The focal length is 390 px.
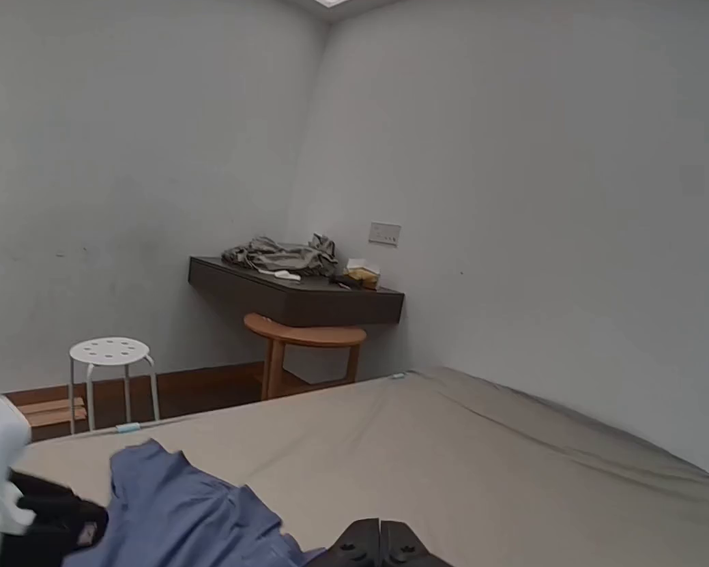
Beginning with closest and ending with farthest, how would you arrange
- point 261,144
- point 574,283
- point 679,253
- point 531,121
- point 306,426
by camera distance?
1. point 306,426
2. point 679,253
3. point 574,283
4. point 531,121
5. point 261,144

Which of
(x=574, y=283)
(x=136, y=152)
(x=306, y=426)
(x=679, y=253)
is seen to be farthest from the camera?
(x=136, y=152)

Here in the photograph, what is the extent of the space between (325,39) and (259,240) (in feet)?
4.843

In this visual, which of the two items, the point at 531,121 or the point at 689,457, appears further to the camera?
the point at 531,121

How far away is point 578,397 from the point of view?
1.160 meters

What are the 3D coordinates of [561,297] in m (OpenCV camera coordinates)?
(0.723, 0.024, 1.245)

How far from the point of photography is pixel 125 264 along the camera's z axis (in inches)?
67.89

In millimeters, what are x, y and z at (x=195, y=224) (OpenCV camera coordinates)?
(-831, -336, 1951)

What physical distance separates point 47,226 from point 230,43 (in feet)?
4.331

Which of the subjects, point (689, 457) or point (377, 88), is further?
point (377, 88)

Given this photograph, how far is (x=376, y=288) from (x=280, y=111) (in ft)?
4.106

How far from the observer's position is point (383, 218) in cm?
183.7

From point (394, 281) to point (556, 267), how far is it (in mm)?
739

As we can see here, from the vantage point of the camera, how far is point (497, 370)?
1390 millimetres

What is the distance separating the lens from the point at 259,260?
171.6 centimetres

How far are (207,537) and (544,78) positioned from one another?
5.720ft

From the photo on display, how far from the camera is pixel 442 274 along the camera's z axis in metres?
1.597

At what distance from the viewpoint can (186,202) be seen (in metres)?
1.897

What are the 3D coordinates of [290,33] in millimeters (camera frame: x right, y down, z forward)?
(-396, -1544, 2080)

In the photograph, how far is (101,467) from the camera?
53.8cm

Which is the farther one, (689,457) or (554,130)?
(554,130)

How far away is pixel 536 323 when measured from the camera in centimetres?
130.3

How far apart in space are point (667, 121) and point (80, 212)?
7.789ft
